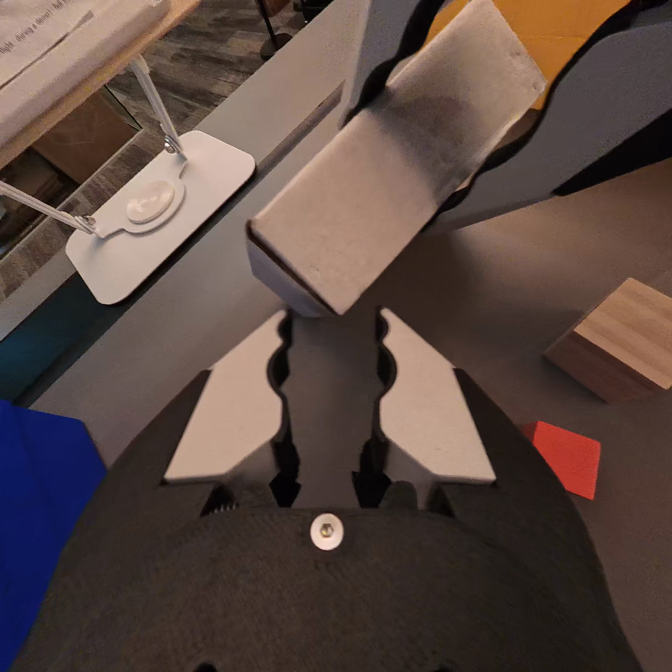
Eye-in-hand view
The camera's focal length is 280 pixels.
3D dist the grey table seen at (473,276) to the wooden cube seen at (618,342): 9 cm.
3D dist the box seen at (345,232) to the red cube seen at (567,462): 14 cm.
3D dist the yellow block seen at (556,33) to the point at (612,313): 20 cm.
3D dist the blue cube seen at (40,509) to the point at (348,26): 58 cm.
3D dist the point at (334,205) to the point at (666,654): 23 cm.
